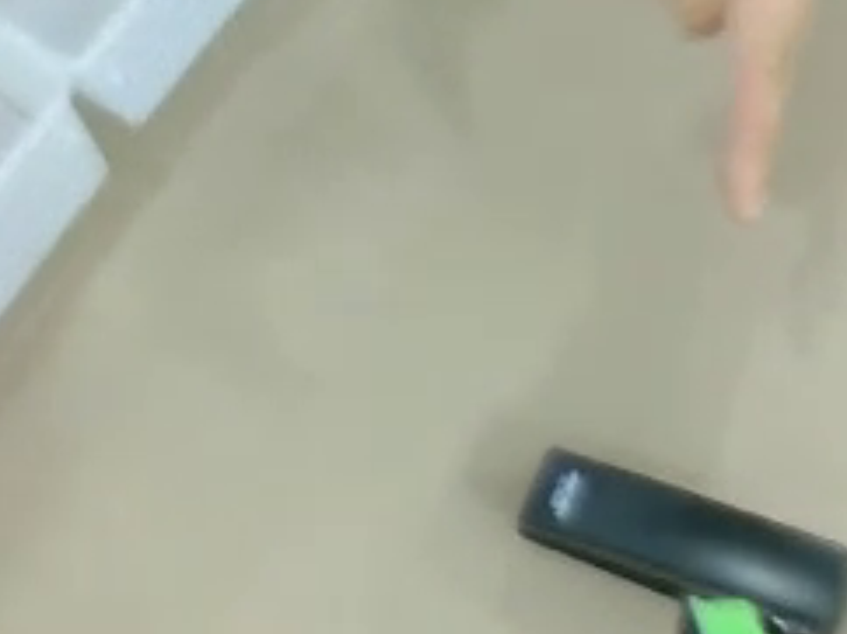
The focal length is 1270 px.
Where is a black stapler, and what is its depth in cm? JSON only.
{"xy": [680, 544], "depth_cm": 39.1}
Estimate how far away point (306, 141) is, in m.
0.524
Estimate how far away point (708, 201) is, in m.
0.476
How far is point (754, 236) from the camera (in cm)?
46.7
